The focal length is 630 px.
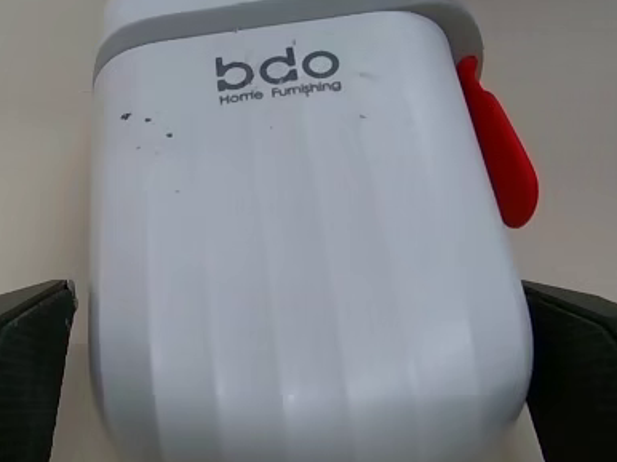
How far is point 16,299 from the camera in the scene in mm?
84

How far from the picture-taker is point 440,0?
11.1cm

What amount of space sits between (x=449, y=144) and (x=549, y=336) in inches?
1.18

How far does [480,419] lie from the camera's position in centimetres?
7.6

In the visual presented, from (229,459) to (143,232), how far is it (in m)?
0.03

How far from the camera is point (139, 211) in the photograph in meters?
0.09

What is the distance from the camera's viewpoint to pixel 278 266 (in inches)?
3.23

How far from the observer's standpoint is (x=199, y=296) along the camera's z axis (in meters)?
0.08

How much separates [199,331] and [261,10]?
5.8 cm

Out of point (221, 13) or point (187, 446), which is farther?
point (221, 13)

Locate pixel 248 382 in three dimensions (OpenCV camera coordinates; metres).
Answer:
(-0.007, 0.018, 0.073)

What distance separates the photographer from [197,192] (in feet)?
0.29

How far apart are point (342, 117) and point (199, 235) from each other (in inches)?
1.09

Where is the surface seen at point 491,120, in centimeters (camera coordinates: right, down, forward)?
(3.1, -1.9, 11.3)

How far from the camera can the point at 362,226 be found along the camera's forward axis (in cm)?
8.5

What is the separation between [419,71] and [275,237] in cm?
3.7

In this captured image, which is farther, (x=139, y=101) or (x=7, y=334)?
(x=139, y=101)

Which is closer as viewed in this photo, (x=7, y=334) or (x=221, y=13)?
(x=7, y=334)

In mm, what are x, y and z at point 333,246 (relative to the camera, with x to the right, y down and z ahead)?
(3, 2, 84)

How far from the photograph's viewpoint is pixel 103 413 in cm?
7.8

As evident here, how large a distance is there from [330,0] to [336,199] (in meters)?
0.04
